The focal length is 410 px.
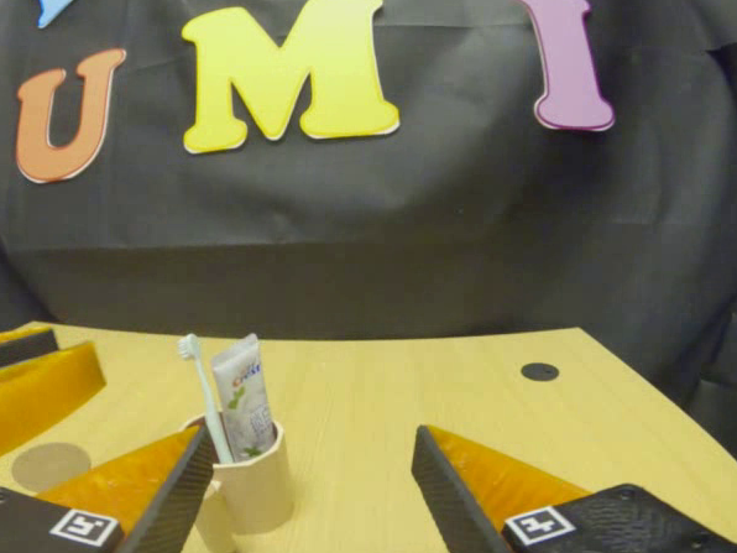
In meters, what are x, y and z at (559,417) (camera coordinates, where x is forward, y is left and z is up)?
(0.396, -0.228, -0.184)

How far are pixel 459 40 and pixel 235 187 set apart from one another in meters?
0.456

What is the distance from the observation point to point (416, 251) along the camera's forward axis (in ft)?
1.990

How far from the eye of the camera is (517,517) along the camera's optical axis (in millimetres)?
74

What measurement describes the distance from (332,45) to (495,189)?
0.366 m

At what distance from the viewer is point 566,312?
63.0cm

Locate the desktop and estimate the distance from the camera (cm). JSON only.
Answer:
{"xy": [442, 390], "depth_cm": 48.2}

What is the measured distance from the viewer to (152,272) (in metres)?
0.620

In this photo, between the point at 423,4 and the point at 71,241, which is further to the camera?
the point at 71,241

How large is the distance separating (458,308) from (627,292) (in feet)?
1.064

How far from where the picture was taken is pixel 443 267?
615 mm

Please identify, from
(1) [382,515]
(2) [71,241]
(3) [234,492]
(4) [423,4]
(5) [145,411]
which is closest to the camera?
(3) [234,492]

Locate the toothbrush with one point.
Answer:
(215, 422)

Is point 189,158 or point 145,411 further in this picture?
point 189,158

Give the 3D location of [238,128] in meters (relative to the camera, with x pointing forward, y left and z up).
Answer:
(0.577, 0.206, 0.275)

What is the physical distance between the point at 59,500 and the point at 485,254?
611 mm

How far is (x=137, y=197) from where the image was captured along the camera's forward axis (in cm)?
59.4

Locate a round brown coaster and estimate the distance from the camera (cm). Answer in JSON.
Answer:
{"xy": [50, 465], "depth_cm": 27.3}

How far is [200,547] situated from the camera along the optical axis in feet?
0.730

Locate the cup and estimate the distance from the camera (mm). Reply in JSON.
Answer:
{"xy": [257, 490], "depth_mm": 229}

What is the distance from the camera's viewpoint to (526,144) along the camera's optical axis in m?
0.539
